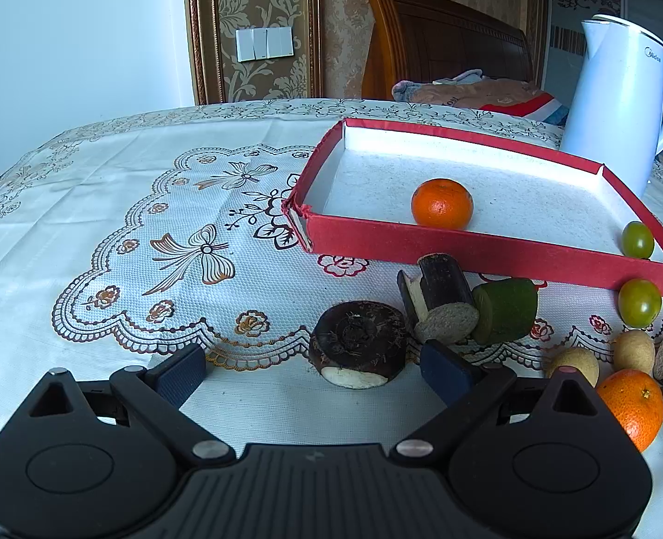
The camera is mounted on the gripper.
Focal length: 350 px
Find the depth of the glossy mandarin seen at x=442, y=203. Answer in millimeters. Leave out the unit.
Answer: 215
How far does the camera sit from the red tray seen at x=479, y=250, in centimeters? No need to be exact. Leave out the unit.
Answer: 19
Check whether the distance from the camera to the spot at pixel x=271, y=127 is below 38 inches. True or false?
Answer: True.
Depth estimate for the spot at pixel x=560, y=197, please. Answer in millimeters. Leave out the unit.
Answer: 292
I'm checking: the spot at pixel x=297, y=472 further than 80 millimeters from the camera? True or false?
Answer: False.
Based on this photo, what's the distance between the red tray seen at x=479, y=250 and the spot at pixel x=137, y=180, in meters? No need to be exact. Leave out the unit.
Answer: 0.31
